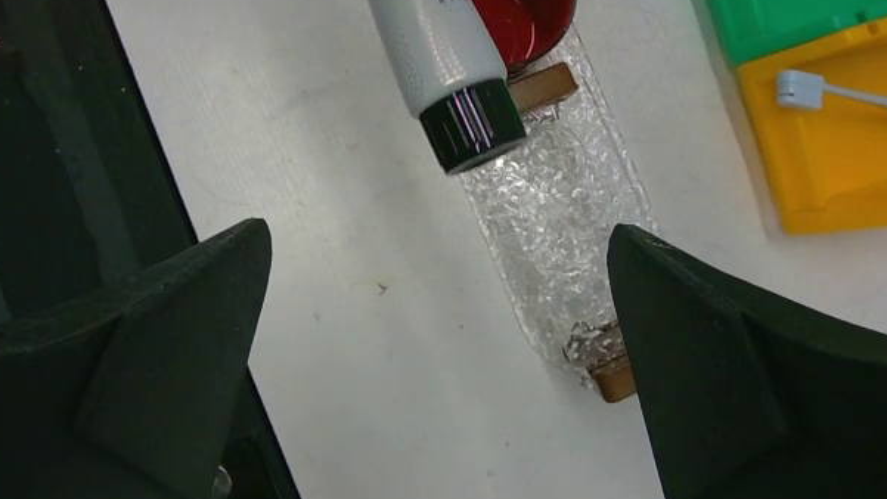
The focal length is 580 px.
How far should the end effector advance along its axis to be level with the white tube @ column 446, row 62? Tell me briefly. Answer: Roughly 4.0 cm.
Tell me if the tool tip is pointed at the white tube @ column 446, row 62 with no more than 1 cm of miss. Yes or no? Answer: no
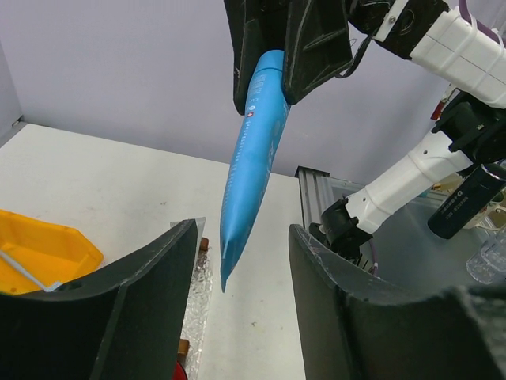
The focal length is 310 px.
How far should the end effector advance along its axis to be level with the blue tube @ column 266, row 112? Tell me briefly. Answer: Roughly 5.7 cm.
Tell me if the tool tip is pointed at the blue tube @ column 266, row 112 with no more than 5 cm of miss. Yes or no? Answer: yes
